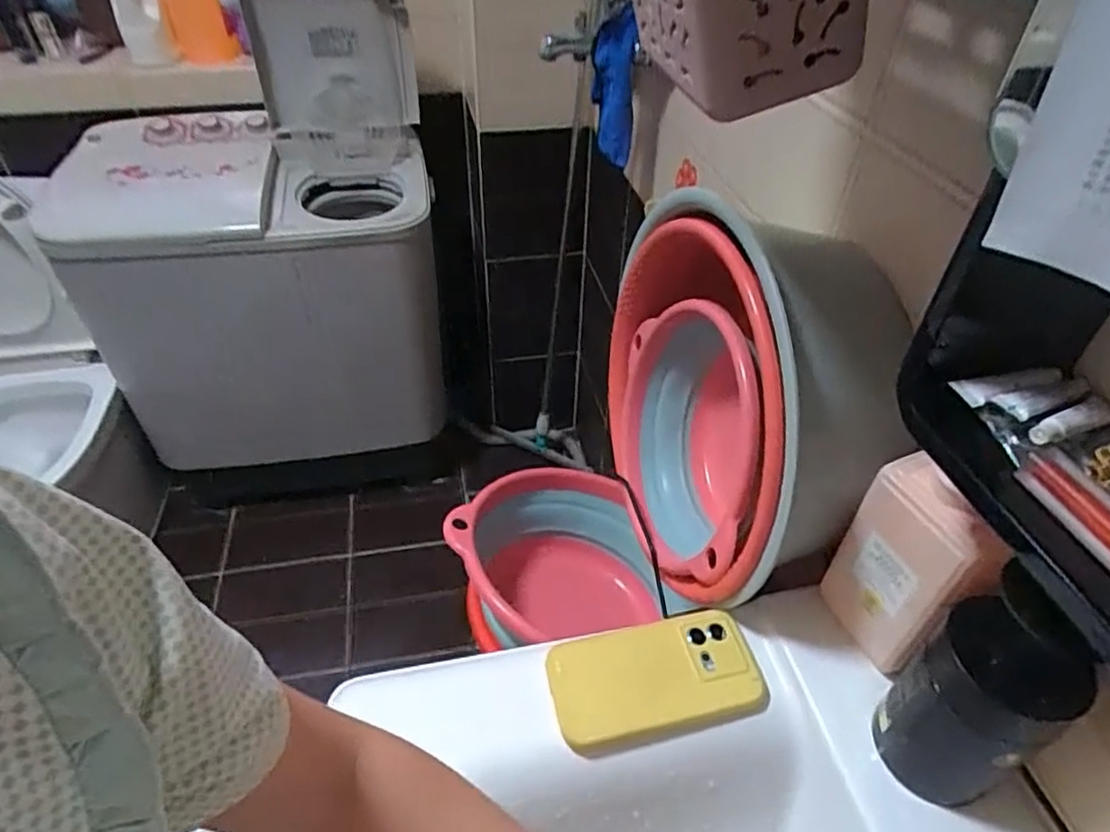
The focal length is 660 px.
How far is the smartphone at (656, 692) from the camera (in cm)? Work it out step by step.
Edges: (553, 706), (752, 654)
Real span across the line of sight ~ 16.8 cm
Apparent span = sqrt((752 - 553)**2 + (706 - 654)**2) = 206 px
Distance = focal length * real span / apparent span = 660 * 16.8 / 206 = 53.8 cm
